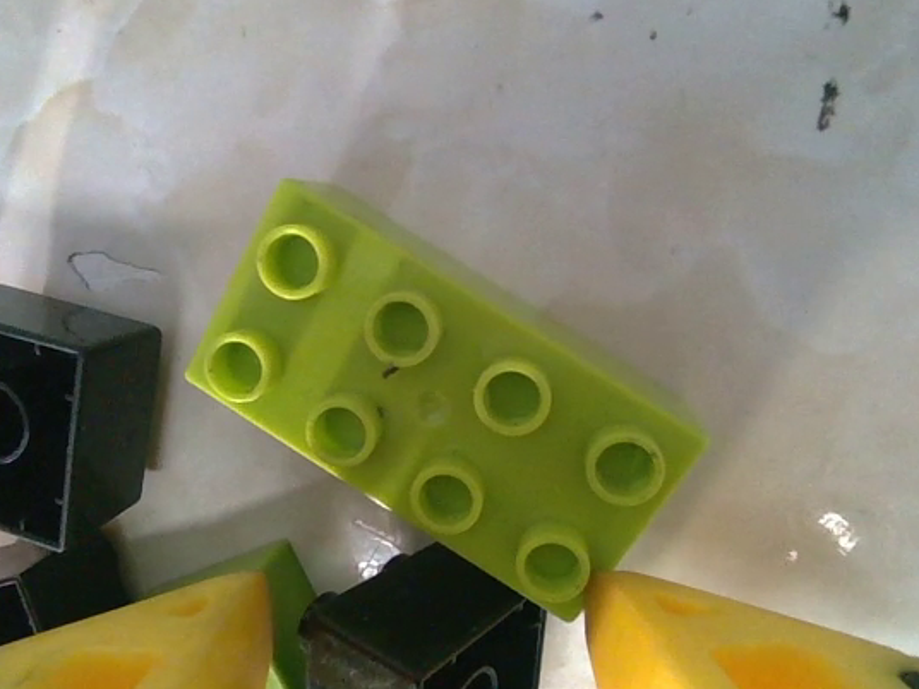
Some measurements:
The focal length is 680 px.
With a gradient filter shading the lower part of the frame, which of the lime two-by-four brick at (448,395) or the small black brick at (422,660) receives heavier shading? the small black brick
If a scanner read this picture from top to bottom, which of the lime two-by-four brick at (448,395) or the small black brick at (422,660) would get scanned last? the small black brick
